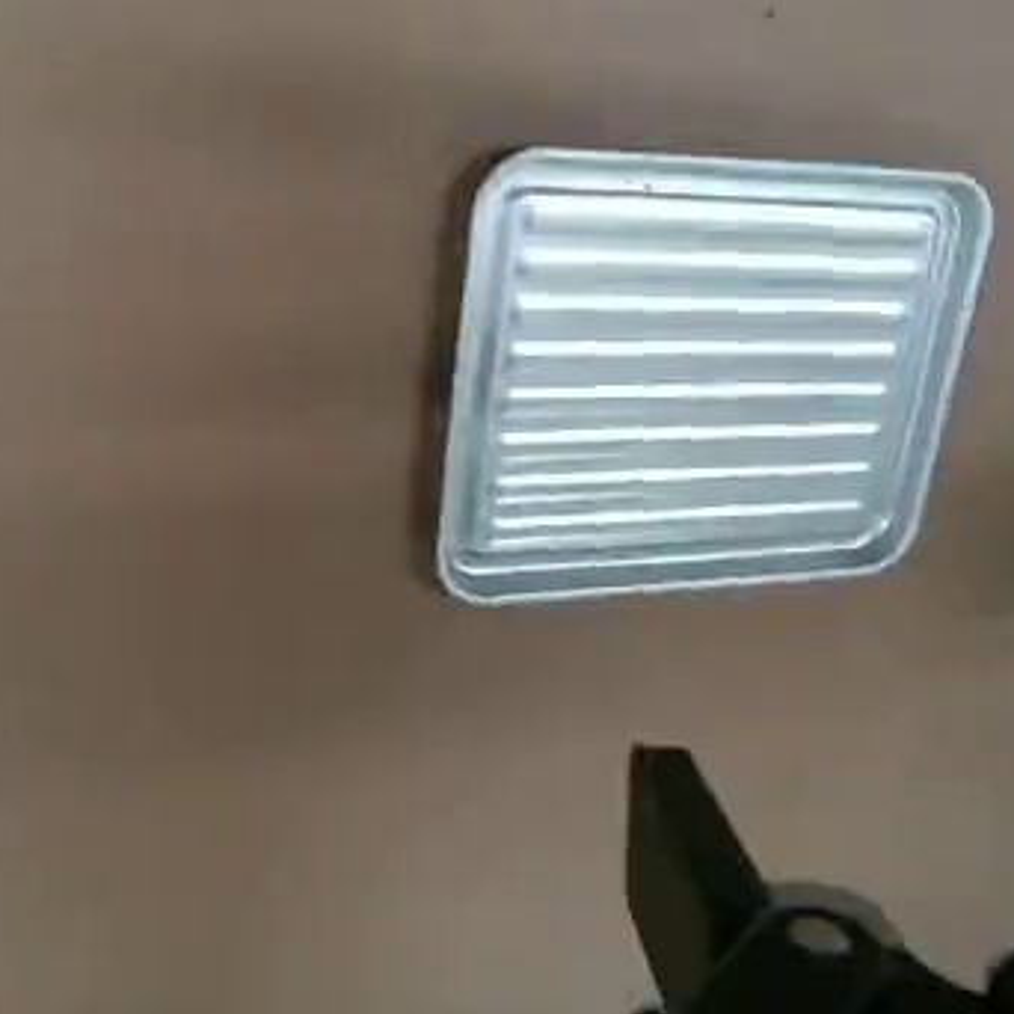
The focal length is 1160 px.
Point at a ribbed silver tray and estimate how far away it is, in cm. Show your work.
Pixel: (710, 351)
Endpoints: (703, 586), (727, 160)
Apparent span = sqrt((727 - 703)^2 + (586 - 160)^2) = 427 px
Physical span: about 19.9 cm
Distance from the camera = focal length * physical span / apparent span = 1160 * 19.9 / 427 = 54.1 cm
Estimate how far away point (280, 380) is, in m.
0.463
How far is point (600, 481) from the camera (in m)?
0.518
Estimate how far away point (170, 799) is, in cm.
51.0
